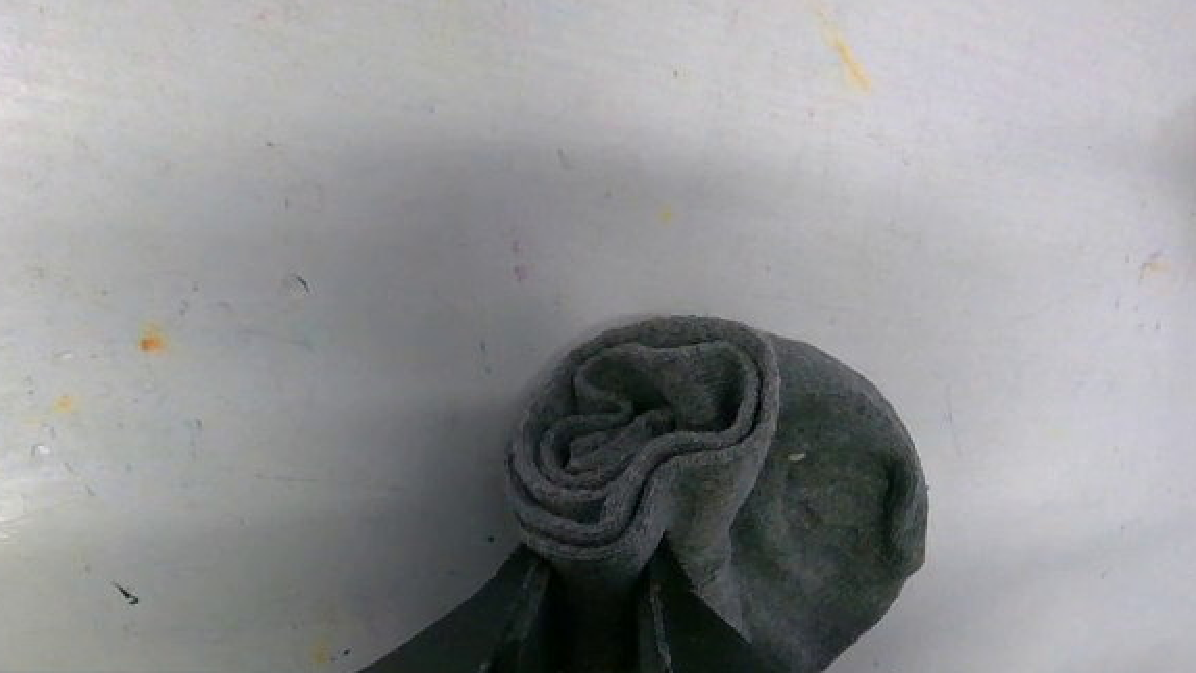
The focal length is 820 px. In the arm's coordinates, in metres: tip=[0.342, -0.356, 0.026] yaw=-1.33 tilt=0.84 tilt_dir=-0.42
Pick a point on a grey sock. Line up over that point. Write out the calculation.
Grey sock: pixel (713, 436)
Spot straight below the gripper: (562, 525)
Offset right in the image ≈ 0.010 m
Offset up in the image ≈ 0.023 m
Image right, in the arm's axes = (cos(yaw), sin(yaw)) = (cos(-1.33), sin(-1.33)) = (0.238, -0.971)
Image up, in the arm's axes = (-sin(yaw), cos(yaw)) = (0.971, 0.238)
Move = offset right × image right + offset up × image up = 0.010 × (0.238, -0.971) + 0.023 × (0.971, 0.238) = (0.025, -0.004) m
Goal = tip + move = (0.342, -0.356) + (0.025, -0.004) = (0.367, -0.360) m
Length of the move = √(0.025² + (-0.004)²) = 0.025 m
Lined up before the move (within 0.02 m)? 0.025 ≥ 0.02, so no
